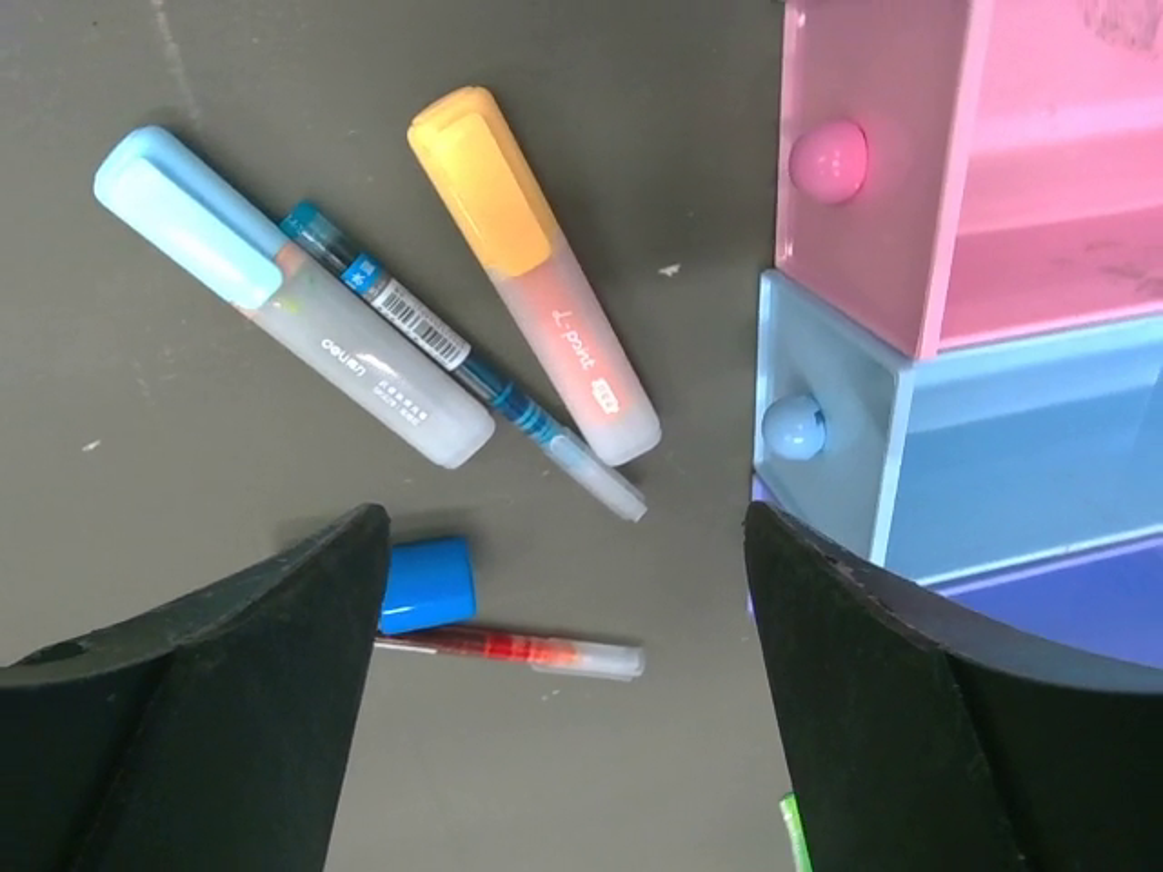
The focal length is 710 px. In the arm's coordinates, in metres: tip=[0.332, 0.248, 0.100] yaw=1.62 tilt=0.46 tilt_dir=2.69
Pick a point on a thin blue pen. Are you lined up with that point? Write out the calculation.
Thin blue pen: at (457, 355)
Where the gripper would land: (508, 394)
Error right in the image ≈ -0.015 m
Error up in the image ≈ 0.014 m
Image right, in the arm's axes = (cos(yaw), sin(yaw)) = (cos(1.62), sin(1.62)) = (-0.049, 0.999)
Image up, in the arm's axes = (-sin(yaw), cos(yaw)) = (-0.999, -0.049)
Move = error right × image right + error up × image up = -0.015 × (-0.049, 0.999) + 0.014 × (-0.999, -0.049) = (-0.013, -0.016) m
Target = tip + move = (0.332, 0.248) + (-0.013, -0.016) = (0.319, 0.232) m
Length of the move = √((-0.013)² + (-0.016)²) = 0.021 m
Lined up (within 0.02 m)? 0.021 ≥ 0.02, so no
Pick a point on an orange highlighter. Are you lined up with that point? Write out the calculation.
Orange highlighter: at (535, 273)
Where the gripper would land: (508, 394)
Error right in the image ≈ 0.007 m
Error up in the image ≈ 0.039 m
Image right, in the arm's axes = (cos(yaw), sin(yaw)) = (cos(1.62), sin(1.62)) = (-0.049, 0.999)
Image up, in the arm's axes = (-sin(yaw), cos(yaw)) = (-0.999, -0.049)
Move = error right × image right + error up × image up = 0.007 × (-0.049, 0.999) + 0.039 × (-0.999, -0.049) = (-0.039, 0.005) m
Target = tip + move = (0.332, 0.248) + (-0.039, 0.005) = (0.293, 0.253) m
Length of the move = √((-0.039)² + 0.005²) = 0.039 m
Lined up (within 0.02 m)? 0.039 ≥ 0.02, so no
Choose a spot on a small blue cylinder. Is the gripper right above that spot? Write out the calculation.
Small blue cylinder: at (429, 587)
Where the gripper would land: (508, 394)
Error right in the image ≈ -0.029 m
Error up in the image ≈ -0.059 m
Image right, in the arm's axes = (cos(yaw), sin(yaw)) = (cos(1.62), sin(1.62)) = (-0.049, 0.999)
Image up, in the arm's axes = (-sin(yaw), cos(yaw)) = (-0.999, -0.049)
Move = error right × image right + error up × image up = -0.029 × (-0.049, 0.999) + (-0.059) × (-0.999, -0.049) = (0.060, -0.026) m
Target = tip + move = (0.332, 0.248) + (0.060, -0.026) = (0.392, 0.222) m
Length of the move = √(0.060² + (-0.026)²) = 0.065 m
Lined up (within 0.02 m)? 0.065 ≥ 0.02, so no
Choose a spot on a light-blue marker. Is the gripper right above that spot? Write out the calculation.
Light-blue marker: at (291, 300)
Where the gripper would land: (508, 394)
Error right in the image ≈ -0.056 m
Error up in the image ≈ 0.034 m
Image right, in the arm's axes = (cos(yaw), sin(yaw)) = (cos(1.62), sin(1.62)) = (-0.049, 0.999)
Image up, in the arm's axes = (-sin(yaw), cos(yaw)) = (-0.999, -0.049)
Move = error right × image right + error up × image up = -0.056 × (-0.049, 0.999) + 0.034 × (-0.999, -0.049) = (-0.031, -0.058) m
Target = tip + move = (0.332, 0.248) + (-0.031, -0.058) = (0.301, 0.190) m
Length of the move = √((-0.031)² + (-0.058)²) = 0.066 m
Lined up (within 0.02 m)? 0.066 ≥ 0.02, so no
